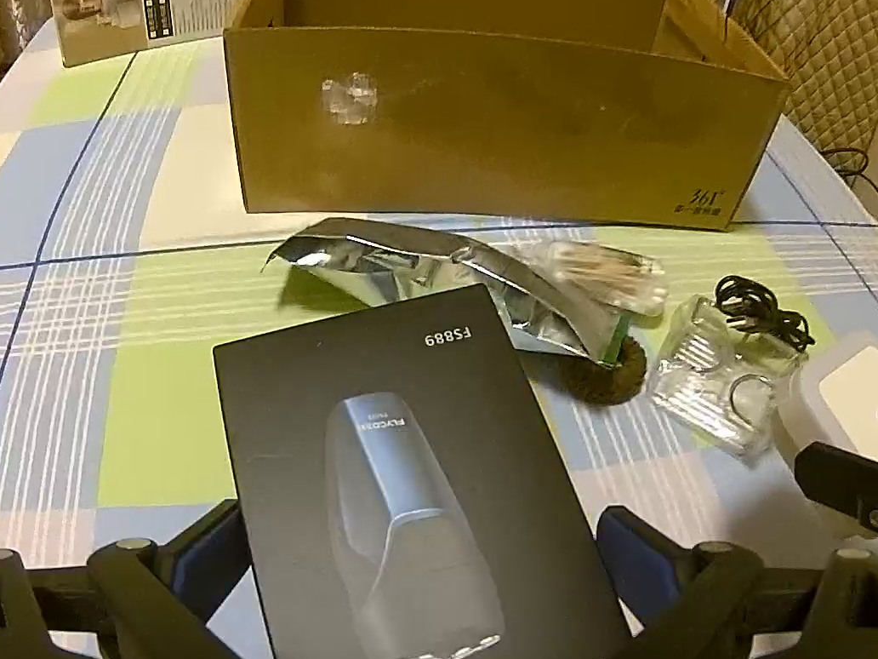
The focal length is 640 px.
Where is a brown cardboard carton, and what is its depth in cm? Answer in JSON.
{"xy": [477, 74], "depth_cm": 31.1}
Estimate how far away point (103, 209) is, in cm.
37.8
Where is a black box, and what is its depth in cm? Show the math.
Location: (421, 542)
Opposite edges: (251, 546), (565, 470)
Apparent span = sqrt((565 - 251)**2 + (546 - 470)**2) = 323 px
Physical span ~ 7.3 cm
Depth = focal length * physical span / apparent span = 640 * 7.3 / 323 = 14.5 cm
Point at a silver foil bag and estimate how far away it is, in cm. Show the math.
Location: (379, 262)
Opposite edges: (295, 234), (626, 331)
Apparent span = sqrt((626 - 295)**2 + (331 - 234)**2) = 345 px
Physical span ~ 17.6 cm
Depth = focal length * physical span / apparent span = 640 * 17.6 / 345 = 32.6 cm
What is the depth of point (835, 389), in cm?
17.0
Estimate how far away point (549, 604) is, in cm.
12.6
